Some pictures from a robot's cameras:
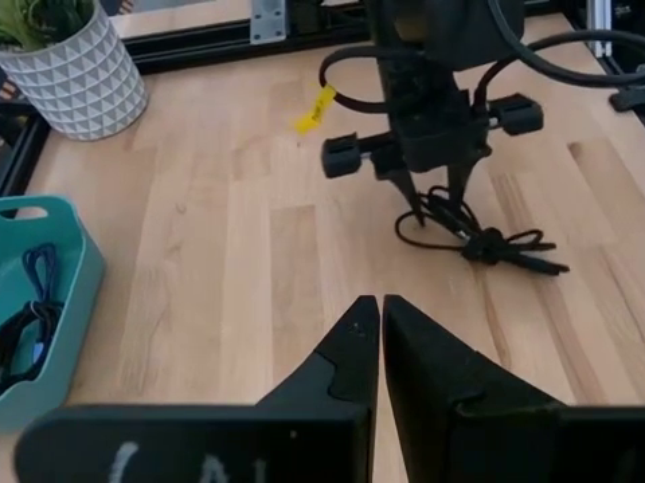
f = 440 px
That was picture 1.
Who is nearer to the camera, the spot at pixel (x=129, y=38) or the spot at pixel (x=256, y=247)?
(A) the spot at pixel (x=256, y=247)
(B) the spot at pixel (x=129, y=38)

(A) the spot at pixel (x=256, y=247)

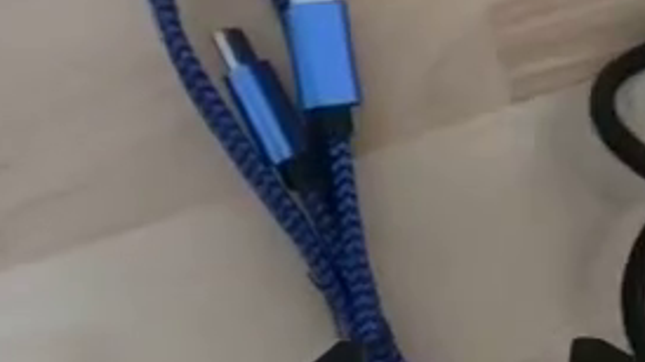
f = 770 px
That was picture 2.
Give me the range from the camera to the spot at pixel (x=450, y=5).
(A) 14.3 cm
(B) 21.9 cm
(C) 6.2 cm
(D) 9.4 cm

(A) 14.3 cm

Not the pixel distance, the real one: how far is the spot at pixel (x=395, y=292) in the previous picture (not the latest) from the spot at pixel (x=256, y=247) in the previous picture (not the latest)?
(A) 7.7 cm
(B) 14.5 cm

(B) 14.5 cm

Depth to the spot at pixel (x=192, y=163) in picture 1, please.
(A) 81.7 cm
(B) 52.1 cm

(B) 52.1 cm

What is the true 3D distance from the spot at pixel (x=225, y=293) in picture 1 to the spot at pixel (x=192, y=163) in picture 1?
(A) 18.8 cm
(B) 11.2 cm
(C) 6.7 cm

(A) 18.8 cm

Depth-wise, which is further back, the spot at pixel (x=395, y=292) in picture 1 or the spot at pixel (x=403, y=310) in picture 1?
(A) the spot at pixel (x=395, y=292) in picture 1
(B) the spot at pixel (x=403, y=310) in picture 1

(A) the spot at pixel (x=395, y=292) in picture 1

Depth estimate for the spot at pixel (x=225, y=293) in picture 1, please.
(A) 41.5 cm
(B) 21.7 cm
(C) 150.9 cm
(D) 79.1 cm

(A) 41.5 cm

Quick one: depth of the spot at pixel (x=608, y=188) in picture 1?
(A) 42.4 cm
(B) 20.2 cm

(A) 42.4 cm

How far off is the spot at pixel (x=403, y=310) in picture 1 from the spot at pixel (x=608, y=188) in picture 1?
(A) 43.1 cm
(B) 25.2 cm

(A) 43.1 cm

